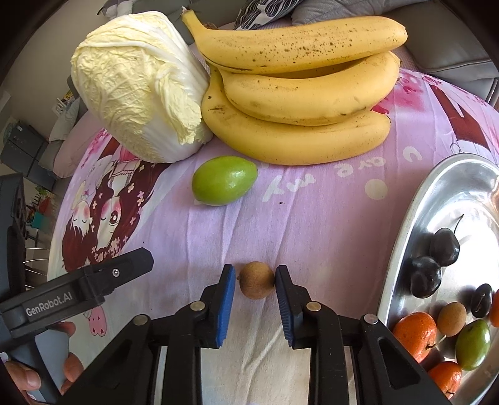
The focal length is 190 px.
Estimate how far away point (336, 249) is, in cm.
12.2
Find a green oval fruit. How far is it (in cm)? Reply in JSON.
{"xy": [224, 180], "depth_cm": 13.9}
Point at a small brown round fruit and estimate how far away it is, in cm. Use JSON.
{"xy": [256, 283], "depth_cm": 11.7}
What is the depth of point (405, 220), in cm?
8.4
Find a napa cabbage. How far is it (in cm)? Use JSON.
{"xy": [137, 87], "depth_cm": 8.8}
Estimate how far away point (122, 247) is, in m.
0.191
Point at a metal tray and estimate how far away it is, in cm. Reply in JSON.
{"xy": [408, 219], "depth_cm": 8.3}
